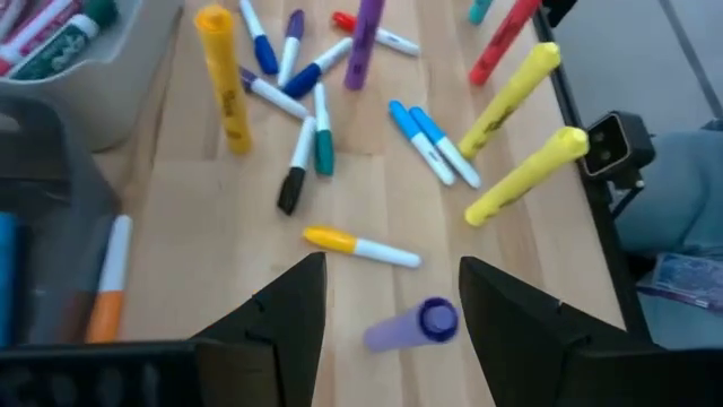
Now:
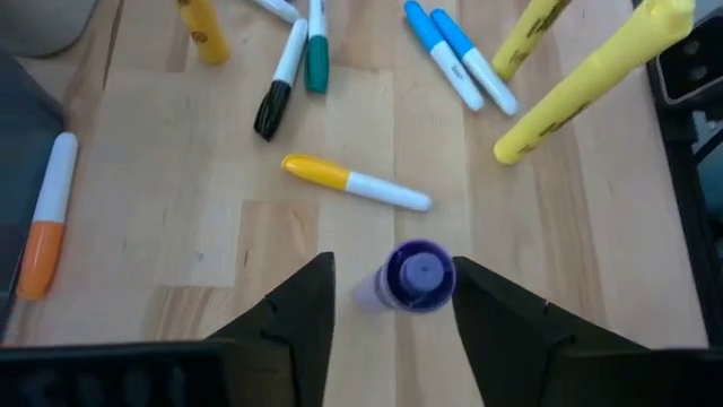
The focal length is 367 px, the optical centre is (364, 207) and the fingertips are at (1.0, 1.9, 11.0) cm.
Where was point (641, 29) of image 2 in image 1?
[556, 150]
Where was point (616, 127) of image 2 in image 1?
[554, 194]
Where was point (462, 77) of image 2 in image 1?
[437, 159]
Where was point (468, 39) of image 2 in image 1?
[439, 129]
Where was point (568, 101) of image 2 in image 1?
[518, 186]
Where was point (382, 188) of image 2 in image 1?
[382, 250]
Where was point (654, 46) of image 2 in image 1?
[566, 159]
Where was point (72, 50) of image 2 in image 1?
[124, 143]
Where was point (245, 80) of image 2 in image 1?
[267, 166]
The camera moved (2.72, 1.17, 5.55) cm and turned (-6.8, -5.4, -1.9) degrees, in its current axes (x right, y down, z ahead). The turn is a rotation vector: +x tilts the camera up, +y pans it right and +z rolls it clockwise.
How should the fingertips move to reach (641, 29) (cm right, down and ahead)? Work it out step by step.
In image 1: (556, 150)
Lens distortion: small
Corrected for the turn = (556, 150) rotated by (6.8, 5.4, 1.9) degrees = (611, 107)
Shift in y = 107 - 29 = 78 px
Pixels from centre = 107 - 207 = -100 px
Depth = (focal length · move down - pixels from centre · move ahead) / shift = (367 · 1.17 - (-100) · 5.55) / 78 = (429.39 - (-555)) / 78 = 984.39 / 78 = 12.6 cm
Right of the camera = (x - centre x) · depth / focal length = (641 - 364) · 12.6 / 367 = 9.5 cm
Down from the camera = (y - centre y) · depth / focal length = (29 - 207) · 12.6 / 367 = -6.1 cm
From the fingertips = (right, down, depth) - fingertips = (9.5, -6.1, 12.6) - (1.0, 1.9, 11.0) = (8.5, -8.0, 1.6) cm
Between the fingers? no
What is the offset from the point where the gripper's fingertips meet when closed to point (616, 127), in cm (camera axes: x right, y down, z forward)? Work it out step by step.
In image 1: (554, 194)
Lens distortion: small, but there's too little parallax to triangulate reliably
Estimated depth ≈ 24.7 cm
Right of the camera = (x - centre x) · depth / focal length = (616 - 364) · 24.7 / 367 = 17.0 cm
Down from the camera = (y - centre y) · depth / focal length = (127 - 207) · 24.7 / 367 = -5.4 cm
From the fingertips = (right, down, depth) - fingertips = (17.0, -5.4, 24.7) - (1.0, 1.9, 11.0) = (16.0, -7.3, 13.7) cm
Between the fingers? no
